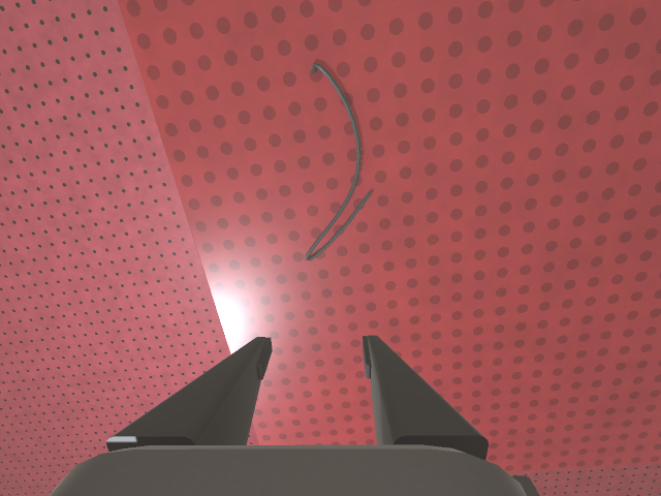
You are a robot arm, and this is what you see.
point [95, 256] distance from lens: 128.0 centimeters
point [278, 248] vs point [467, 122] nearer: point [467, 122]
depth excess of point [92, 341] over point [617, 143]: 110.9 centimeters
